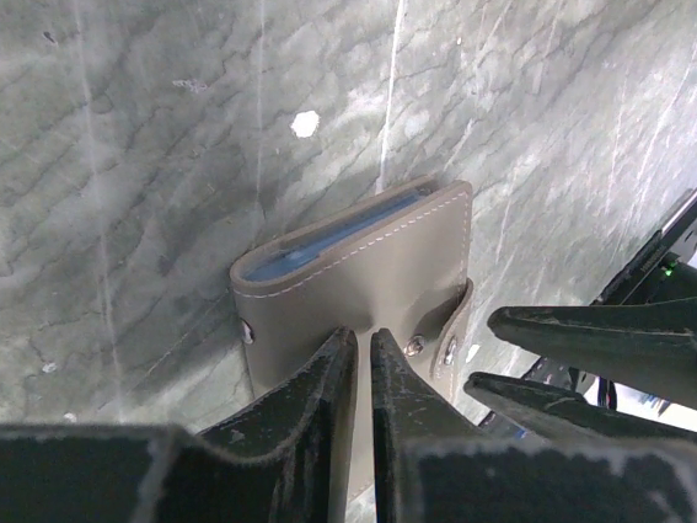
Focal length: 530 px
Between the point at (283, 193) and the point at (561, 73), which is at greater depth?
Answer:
point at (561, 73)
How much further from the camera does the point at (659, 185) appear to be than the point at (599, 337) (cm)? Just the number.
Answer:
20
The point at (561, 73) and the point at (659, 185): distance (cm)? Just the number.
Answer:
19
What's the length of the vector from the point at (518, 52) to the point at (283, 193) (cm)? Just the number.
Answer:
9
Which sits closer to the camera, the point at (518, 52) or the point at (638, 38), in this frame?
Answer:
point at (518, 52)
